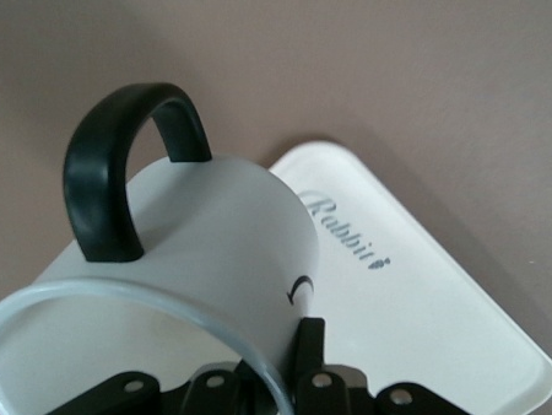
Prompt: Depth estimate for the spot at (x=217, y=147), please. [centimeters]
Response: 32.8 centimeters.

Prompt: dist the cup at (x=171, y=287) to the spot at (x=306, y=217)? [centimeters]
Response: 6.6 centimeters.

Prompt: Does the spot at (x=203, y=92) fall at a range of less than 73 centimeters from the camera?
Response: Yep.

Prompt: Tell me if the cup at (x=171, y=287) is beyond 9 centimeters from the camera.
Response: Yep.

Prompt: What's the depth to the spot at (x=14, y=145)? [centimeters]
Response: 33.5 centimeters.

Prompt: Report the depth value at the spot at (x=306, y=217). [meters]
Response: 0.182 meters.

